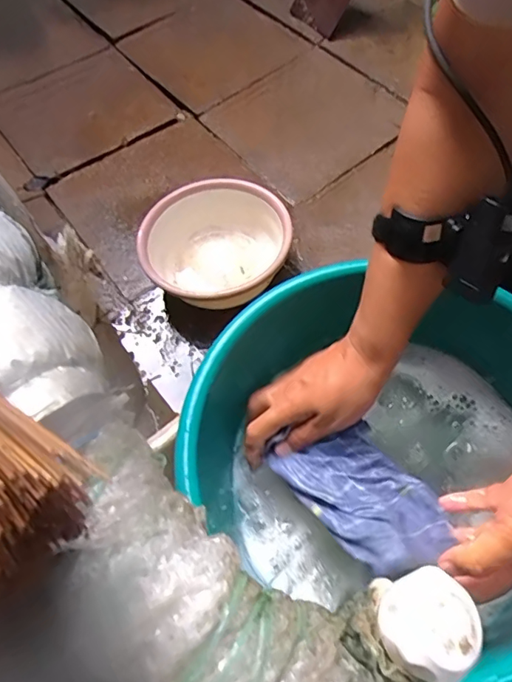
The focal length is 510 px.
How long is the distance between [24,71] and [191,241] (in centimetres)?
88.7

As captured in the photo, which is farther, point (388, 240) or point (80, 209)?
point (80, 209)

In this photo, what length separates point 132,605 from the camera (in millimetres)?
224

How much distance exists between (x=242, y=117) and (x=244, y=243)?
53.1 cm

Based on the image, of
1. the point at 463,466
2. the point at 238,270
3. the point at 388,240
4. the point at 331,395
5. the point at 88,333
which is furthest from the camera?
the point at 238,270

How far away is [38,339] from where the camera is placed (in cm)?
27.0

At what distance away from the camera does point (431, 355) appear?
542mm

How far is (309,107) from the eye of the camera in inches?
62.49

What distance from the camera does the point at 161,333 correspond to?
119.5 cm

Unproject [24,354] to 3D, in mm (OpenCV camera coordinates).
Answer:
(-116, 7, 262)

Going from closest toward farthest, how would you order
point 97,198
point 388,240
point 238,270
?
point 388,240, point 238,270, point 97,198

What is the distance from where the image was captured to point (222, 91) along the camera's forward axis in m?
1.65

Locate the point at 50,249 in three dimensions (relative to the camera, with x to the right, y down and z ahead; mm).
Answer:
(-283, -128, 715)

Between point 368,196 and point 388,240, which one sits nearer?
point 388,240

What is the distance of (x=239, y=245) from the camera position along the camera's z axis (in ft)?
4.40

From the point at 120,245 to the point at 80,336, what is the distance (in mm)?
1106

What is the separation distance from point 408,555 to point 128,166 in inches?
55.08

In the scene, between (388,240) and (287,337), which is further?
(287,337)

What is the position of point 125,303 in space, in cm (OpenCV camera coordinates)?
(-31.4, -9.2, 124.4)

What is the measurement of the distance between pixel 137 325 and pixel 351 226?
60.1cm

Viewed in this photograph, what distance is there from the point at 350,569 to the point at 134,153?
4.562 ft

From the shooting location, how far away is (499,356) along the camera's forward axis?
1.615 feet

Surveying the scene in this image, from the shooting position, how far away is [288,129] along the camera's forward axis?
1553 mm
